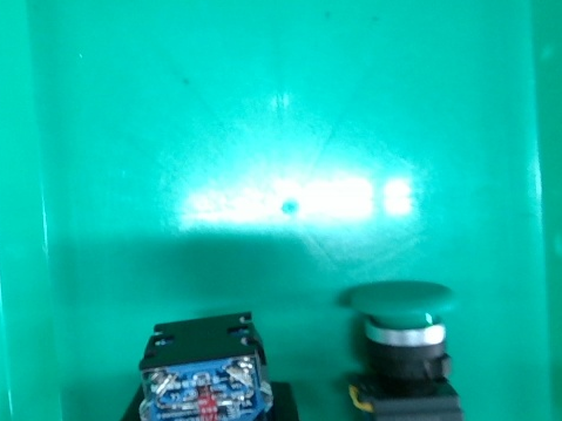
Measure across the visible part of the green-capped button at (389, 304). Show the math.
Real span ≈ 4.0 cm
Opposite edges: (352, 304), (453, 304)
Apparent span = 453 - 352 = 101 px
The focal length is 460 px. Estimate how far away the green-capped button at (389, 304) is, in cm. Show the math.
Depth = focal length × real span / apparent span = 460 × 4.0 / 101 = 18.2 cm
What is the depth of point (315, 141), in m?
0.192
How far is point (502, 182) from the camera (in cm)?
19.0
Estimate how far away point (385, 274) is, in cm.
19.3
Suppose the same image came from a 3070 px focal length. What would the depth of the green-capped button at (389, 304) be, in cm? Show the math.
Depth = focal length × real span / apparent span = 3070 × 4.0 / 101 = 121.6 cm
